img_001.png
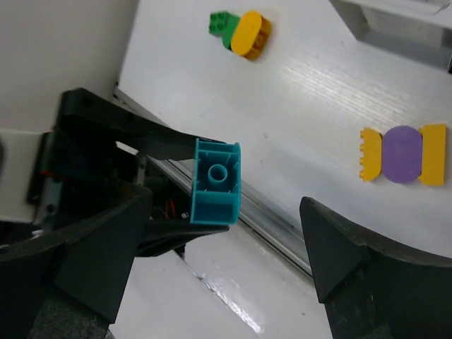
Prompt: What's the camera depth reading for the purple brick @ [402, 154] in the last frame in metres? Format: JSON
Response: {"estimate_m": 0.297}

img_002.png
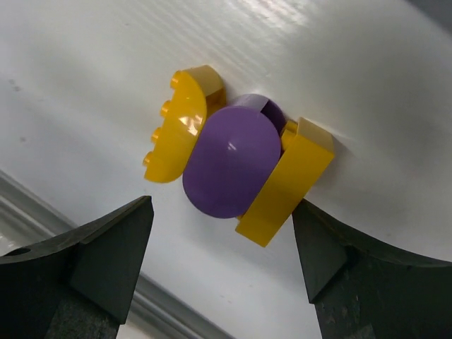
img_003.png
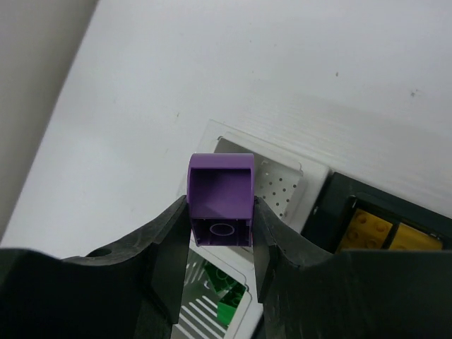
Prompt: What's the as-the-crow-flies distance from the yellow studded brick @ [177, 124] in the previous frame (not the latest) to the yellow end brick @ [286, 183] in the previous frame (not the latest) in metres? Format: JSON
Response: {"estimate_m": 0.058}

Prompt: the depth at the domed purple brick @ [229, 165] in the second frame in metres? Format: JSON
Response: {"estimate_m": 0.132}

